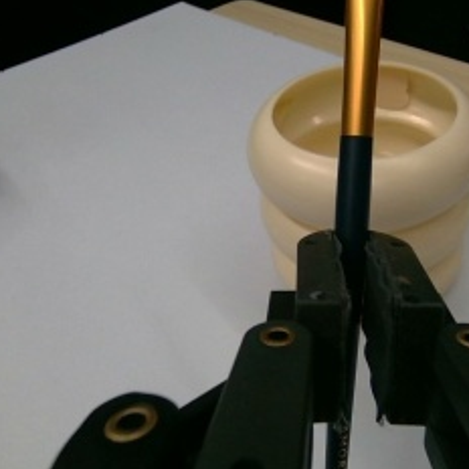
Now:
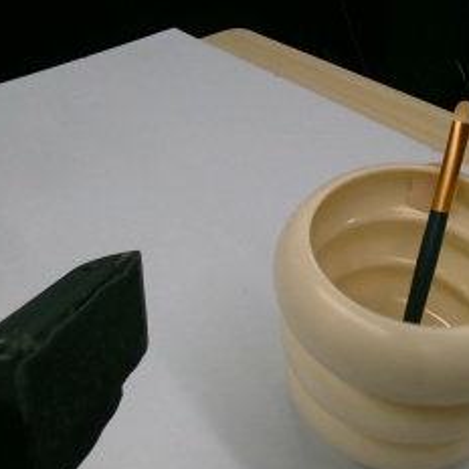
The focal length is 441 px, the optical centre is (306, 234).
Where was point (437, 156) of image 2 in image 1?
hidden
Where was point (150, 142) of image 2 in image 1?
[160, 99]
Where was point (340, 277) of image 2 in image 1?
hidden
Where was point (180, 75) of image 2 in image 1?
[187, 43]
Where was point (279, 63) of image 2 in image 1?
[279, 27]
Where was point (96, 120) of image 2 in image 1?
[112, 85]
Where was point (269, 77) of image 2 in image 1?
[268, 37]
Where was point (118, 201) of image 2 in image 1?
[132, 147]
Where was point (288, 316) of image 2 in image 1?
[257, 181]
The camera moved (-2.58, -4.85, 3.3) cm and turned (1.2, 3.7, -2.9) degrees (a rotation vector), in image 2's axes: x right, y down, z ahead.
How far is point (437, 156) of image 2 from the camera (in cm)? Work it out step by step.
Same point in image 1: hidden, so can't triangulate
Depth ≈ 35.3 cm
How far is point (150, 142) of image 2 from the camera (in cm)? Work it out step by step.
Same point in image 1: (160, 99)
Lens distortion: small
With the camera's turn undone = (160, 99) rotated by (-1.2, -3.7, 2.9) degrees = (136, 98)
Parallax in y = 98 − 142 = -44 px
Pixels from centre = 98 − 234 = -136 px
Depth = (focal length × move down − pixels from centre × move ahead) / parallax = (441 × (-4.85) − (-136) × 3.3) / (-44) = (-2138.85 − (-448.8)) / (-44) = -1690.05 / (-44) = 38.4 cm
